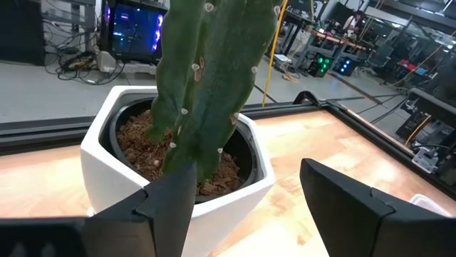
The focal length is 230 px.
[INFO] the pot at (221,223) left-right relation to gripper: Left
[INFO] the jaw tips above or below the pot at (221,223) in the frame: Above
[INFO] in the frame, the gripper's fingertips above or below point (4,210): Above
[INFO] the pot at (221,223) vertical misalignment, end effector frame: 6 cm down
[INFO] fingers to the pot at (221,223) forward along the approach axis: 3 cm
